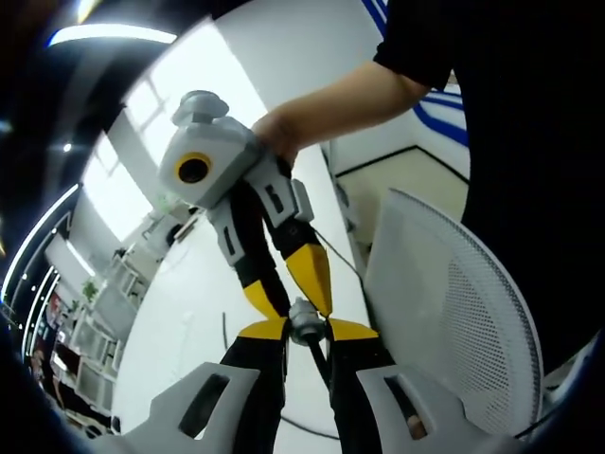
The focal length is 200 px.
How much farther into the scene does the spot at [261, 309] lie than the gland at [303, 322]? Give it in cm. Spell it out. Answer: Three centimetres.
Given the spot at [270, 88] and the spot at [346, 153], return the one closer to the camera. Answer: The spot at [270, 88].
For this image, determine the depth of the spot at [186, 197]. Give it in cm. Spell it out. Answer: Fourteen centimetres.
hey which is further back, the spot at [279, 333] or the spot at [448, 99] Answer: The spot at [448, 99].
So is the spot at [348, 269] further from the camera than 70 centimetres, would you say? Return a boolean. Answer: False
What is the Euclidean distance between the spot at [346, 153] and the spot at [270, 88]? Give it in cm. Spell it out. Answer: One hundred seventeen centimetres.
